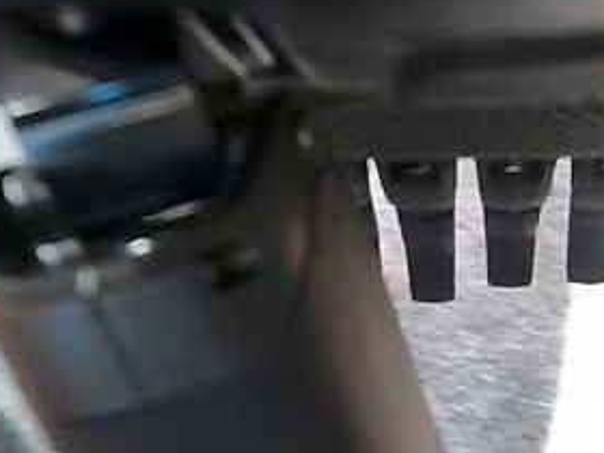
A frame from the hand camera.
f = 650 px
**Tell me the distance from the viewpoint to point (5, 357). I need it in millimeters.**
63 mm

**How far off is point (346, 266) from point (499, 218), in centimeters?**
9.7 cm

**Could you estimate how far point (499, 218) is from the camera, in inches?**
6.0 in

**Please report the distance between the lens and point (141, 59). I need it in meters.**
0.059 m

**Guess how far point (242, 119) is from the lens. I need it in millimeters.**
60 mm

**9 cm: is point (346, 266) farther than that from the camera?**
no

